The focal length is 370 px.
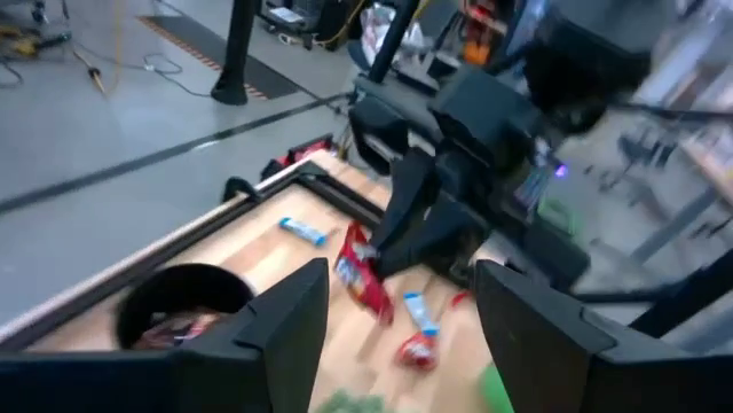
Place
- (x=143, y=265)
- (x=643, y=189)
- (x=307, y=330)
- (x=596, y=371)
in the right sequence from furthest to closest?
1. (x=643, y=189)
2. (x=143, y=265)
3. (x=307, y=330)
4. (x=596, y=371)

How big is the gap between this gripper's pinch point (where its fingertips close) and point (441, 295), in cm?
65.7

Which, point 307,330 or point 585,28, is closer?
point 307,330

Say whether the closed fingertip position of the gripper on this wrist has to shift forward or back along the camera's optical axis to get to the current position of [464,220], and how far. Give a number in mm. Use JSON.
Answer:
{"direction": "forward", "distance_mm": 110}

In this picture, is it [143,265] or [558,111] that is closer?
[558,111]

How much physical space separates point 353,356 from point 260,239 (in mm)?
265

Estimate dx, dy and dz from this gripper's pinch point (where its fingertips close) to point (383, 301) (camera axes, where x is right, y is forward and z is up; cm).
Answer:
(-0.2, 11.1, -3.5)

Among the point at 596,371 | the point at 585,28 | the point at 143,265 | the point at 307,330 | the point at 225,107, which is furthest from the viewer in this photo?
the point at 225,107

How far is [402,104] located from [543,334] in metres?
1.06

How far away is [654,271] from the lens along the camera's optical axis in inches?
118.13

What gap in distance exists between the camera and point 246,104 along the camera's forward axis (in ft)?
9.08

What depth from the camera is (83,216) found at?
1536mm

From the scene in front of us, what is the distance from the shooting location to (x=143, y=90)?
7.861ft

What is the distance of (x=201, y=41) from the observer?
324.9 cm

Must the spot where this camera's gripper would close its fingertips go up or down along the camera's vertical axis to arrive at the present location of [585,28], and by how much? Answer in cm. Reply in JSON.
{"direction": "up", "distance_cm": 11.2}

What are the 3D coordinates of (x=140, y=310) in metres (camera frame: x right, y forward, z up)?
(-0.261, 0.418, -0.114)

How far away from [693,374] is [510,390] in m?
0.05

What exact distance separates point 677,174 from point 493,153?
3.65m

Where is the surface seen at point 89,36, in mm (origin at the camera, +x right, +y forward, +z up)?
(-1990, 2608, 1234)

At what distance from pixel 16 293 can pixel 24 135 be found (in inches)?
37.30

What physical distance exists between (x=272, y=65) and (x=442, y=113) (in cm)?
366.5

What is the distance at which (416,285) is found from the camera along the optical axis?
0.73m

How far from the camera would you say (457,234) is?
227mm

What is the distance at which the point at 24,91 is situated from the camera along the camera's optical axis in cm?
197.0

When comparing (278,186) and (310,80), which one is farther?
(310,80)

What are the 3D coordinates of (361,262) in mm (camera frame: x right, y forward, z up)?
(-5, 225, -32)

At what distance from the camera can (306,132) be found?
2.80m
